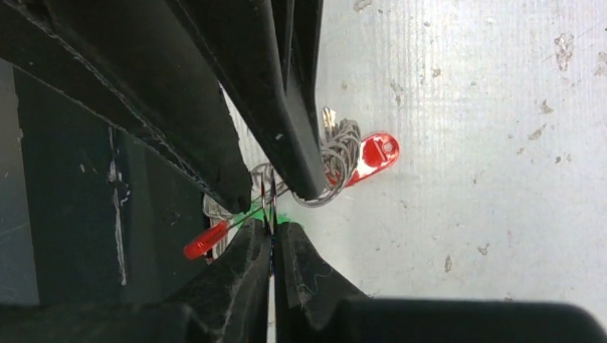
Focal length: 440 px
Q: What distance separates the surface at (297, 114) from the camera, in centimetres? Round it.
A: 11cm
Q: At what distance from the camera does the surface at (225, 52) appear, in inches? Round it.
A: 3in
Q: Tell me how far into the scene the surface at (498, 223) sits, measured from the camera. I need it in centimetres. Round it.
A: 28cm
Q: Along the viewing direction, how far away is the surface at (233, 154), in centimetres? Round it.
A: 13cm
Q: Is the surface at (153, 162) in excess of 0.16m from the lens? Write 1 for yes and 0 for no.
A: 1
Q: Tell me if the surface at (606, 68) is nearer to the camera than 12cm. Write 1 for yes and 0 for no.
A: 0
